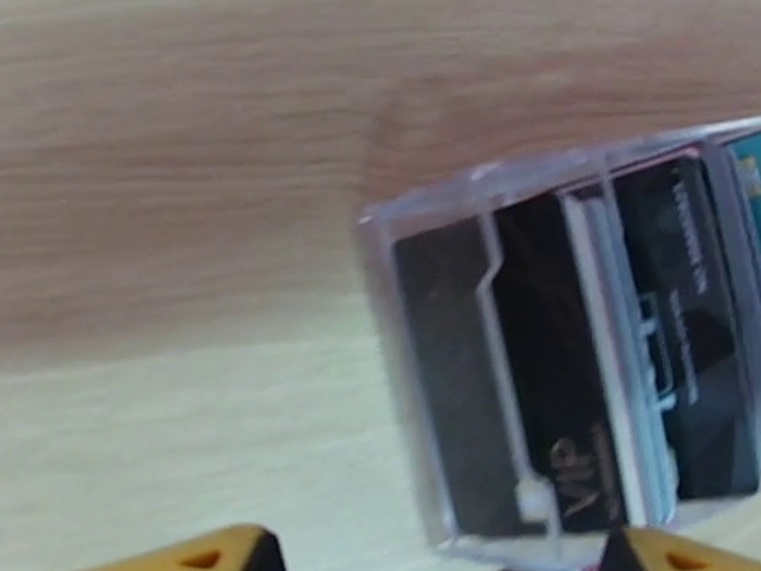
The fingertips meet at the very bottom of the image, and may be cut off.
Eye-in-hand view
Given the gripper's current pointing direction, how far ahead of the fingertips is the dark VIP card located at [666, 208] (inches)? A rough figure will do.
around 4 in
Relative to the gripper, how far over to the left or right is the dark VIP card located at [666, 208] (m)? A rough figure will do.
right by 0.06 m
